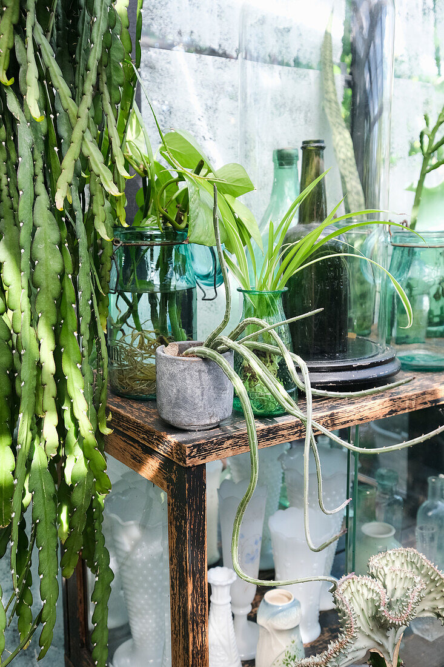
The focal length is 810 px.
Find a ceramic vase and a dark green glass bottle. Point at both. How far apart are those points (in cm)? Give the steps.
Ceramic vase: pixel (245, 557), depth ≈ 112.3 cm
Dark green glass bottle: pixel (317, 275), depth ≈ 106.4 cm
Offset in the image plane ≈ 39.6 cm
Depth offset = 112.3 - 106.4 = 5.9 cm
Straight-line distance = √(offset in the image plane² + depth offset²) = √(39.6² + 5.9²) = 40.0 cm
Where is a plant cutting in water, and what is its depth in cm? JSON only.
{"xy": [165, 258], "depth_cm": 101.7}
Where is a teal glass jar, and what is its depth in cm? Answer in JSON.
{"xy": [147, 305], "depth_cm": 102.5}
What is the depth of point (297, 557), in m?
1.12
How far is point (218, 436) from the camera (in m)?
0.89
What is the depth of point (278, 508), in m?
1.20
